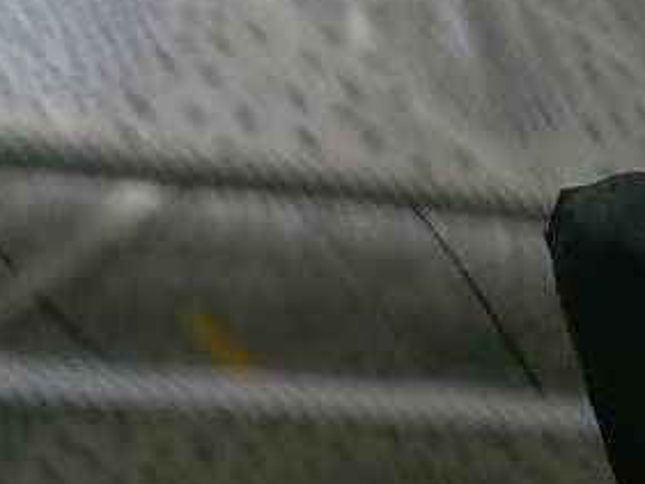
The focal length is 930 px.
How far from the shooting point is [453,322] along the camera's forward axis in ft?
0.993

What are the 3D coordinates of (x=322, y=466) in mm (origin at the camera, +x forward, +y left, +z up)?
(340, 1, -78)

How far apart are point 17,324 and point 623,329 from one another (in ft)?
0.675

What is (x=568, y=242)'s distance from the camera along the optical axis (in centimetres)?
10.6

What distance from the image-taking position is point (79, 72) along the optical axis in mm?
276

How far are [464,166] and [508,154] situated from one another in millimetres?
19

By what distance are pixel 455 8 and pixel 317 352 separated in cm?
15.0

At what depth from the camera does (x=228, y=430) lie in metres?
0.312

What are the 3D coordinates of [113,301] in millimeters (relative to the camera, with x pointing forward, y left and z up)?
(268, 60, -17)

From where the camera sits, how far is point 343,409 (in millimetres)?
311

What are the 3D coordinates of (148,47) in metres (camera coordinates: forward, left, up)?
(0.294, 0.056, 0.063)

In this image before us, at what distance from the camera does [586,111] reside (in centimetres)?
34.7

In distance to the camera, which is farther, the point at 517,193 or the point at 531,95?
the point at 531,95

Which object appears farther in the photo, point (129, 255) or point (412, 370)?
point (412, 370)

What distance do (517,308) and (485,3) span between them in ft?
0.434

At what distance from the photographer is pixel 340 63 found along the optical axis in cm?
32.0

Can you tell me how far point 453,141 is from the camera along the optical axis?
0.313m

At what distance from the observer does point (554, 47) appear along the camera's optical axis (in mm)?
368

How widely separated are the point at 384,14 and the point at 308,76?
5.4 cm

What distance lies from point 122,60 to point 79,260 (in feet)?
0.223

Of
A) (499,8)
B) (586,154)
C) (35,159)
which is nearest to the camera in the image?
(35,159)

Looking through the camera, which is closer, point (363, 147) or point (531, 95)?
point (363, 147)

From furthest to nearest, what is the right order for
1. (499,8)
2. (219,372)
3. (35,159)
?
(499,8), (219,372), (35,159)
